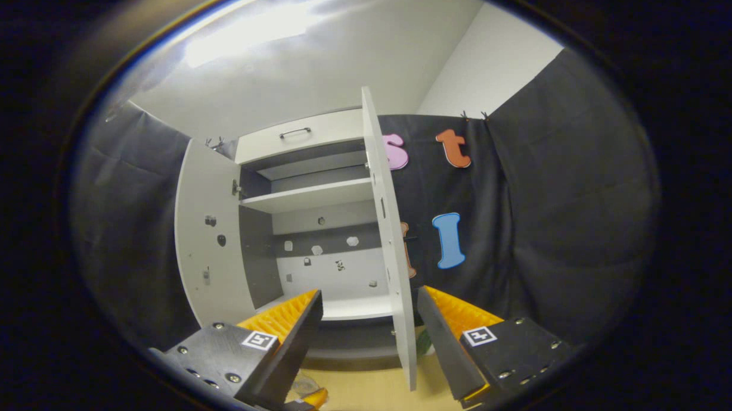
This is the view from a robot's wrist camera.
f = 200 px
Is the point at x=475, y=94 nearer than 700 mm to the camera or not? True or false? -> False
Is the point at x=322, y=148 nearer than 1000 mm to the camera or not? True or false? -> True
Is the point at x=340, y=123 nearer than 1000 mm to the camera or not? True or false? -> True
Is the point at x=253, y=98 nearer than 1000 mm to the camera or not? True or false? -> False
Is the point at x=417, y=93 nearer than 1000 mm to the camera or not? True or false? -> False
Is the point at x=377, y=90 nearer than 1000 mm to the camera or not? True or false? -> False
